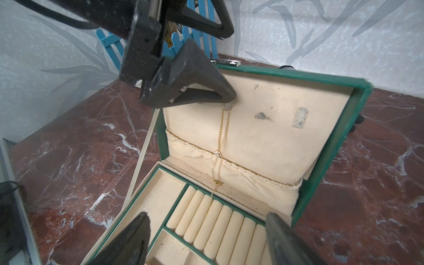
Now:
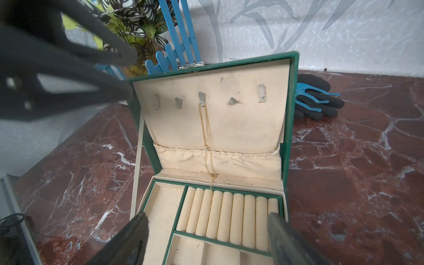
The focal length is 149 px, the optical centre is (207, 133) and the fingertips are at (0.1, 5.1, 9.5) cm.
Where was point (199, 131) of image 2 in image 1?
[215, 134]
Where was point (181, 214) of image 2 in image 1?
[175, 211]
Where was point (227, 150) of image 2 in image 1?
[239, 164]
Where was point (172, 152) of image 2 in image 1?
[182, 144]
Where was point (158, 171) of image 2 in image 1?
[165, 157]
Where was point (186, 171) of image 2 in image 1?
[191, 167]
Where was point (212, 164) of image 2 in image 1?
[219, 172]
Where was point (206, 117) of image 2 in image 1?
[227, 123]
